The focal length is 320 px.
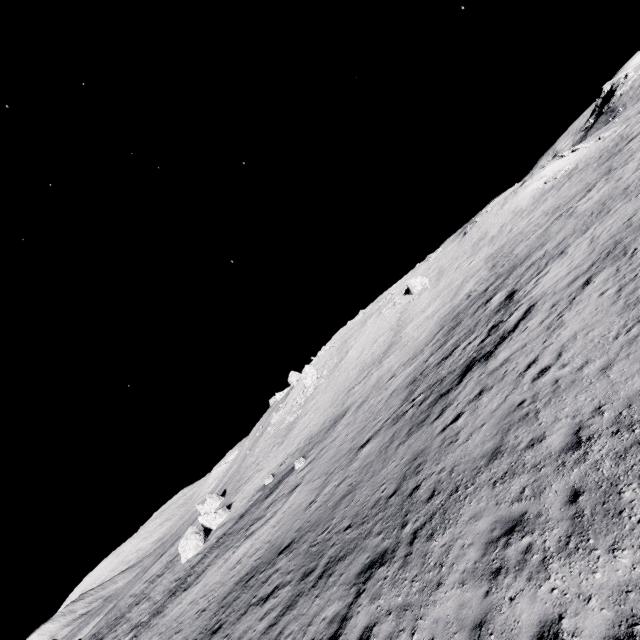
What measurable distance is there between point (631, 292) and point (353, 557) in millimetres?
11729

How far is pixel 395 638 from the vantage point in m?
6.25

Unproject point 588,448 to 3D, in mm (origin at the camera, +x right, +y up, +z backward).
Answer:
(5352, -2562, -6379)

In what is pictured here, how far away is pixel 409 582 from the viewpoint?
7.15m

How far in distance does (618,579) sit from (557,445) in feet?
10.2

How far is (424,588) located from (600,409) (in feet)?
17.6

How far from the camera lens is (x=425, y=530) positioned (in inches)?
321

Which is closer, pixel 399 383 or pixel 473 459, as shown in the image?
pixel 473 459

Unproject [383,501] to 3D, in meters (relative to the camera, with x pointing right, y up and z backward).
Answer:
(2.22, -6.33, -11.16)

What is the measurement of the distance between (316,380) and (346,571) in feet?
145

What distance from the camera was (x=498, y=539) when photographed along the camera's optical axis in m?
6.27

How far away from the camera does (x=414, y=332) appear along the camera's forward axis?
117ft

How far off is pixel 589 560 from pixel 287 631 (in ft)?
28.3

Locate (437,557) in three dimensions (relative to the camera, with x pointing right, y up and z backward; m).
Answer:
(2.61, -5.28, -7.11)

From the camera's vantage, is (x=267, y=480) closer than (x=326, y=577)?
No

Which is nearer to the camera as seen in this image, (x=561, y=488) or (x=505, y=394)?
(x=561, y=488)

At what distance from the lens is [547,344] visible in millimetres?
11164

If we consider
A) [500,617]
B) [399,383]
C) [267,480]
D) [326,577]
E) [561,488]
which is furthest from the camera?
[267,480]

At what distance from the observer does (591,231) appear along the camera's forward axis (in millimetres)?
17875

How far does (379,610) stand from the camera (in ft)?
23.5

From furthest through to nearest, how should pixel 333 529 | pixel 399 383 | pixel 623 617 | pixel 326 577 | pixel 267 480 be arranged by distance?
pixel 267 480 → pixel 399 383 → pixel 333 529 → pixel 326 577 → pixel 623 617

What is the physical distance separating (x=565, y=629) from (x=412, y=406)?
13096mm

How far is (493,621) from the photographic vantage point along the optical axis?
5.11 m
